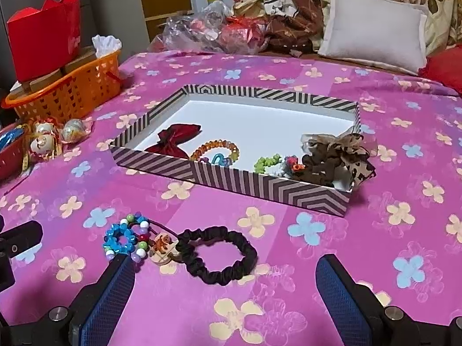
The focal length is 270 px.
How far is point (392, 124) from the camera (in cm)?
39.8
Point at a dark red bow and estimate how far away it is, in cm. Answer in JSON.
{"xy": [178, 133], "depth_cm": 40.4}
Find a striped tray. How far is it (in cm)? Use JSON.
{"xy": [302, 194], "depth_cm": 26.7}
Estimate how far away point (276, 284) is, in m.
0.220
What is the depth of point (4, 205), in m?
0.356
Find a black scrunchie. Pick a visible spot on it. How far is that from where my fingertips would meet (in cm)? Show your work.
Where the fingertips would meet: at (223, 261), depth ≈ 12.9 cm
Black scrunchie: at (193, 261), depth ≈ 23.5 cm
Forward = object depth - fingertip depth = 23.5 - 12.9 = 10.6 cm
Right of the fingertips ≈ -2.6 cm
Down from the fingertips ≈ 3.1 cm
Total distance = sqrt(forward^2 + right^2 + down^2) = sqrt(10.6^2 + (-2.6)^2 + 3.1^2) = 11.3 cm
